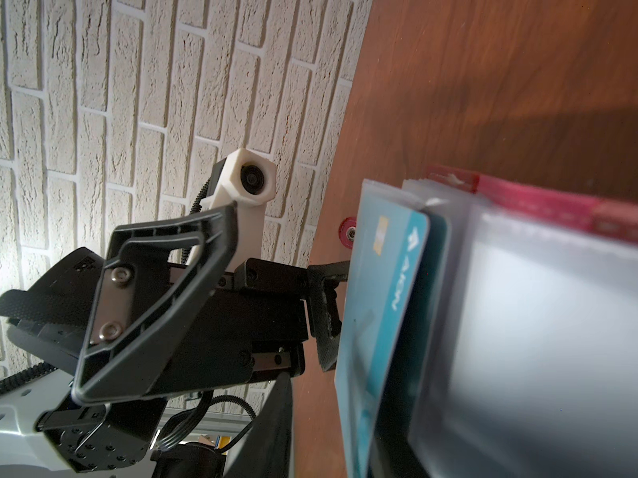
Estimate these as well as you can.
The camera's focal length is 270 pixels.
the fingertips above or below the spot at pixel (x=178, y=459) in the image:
Above
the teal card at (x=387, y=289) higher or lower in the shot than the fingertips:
Higher
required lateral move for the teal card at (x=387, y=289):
Right
